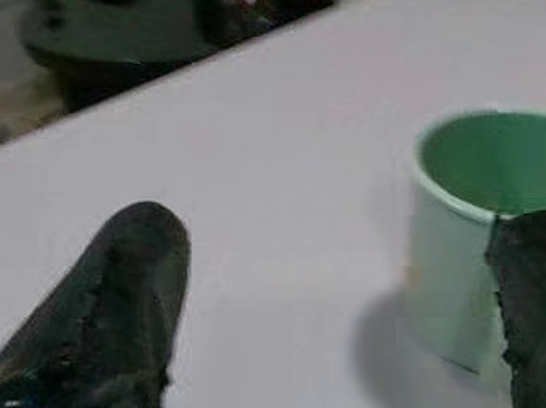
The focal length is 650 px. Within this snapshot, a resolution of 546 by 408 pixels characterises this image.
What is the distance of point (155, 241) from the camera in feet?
0.29

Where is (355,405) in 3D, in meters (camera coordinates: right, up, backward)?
(0.030, -0.074, -0.240)

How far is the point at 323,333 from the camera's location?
0.27 m

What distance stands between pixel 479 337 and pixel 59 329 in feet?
0.65

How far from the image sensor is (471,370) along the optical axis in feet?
0.80

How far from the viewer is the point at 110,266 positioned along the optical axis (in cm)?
7.7

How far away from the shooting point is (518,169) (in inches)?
10.78

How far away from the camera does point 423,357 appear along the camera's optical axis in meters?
0.25

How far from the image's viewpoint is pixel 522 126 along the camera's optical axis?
261mm

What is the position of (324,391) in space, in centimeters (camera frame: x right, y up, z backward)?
(2.0, -7.0, -24.6)

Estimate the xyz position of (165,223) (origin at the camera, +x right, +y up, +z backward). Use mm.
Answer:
(-16, -3, -97)

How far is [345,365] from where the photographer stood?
0.25 metres

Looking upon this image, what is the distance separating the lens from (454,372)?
0.24 metres

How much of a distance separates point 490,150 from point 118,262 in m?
0.22

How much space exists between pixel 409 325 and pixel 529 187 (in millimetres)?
80
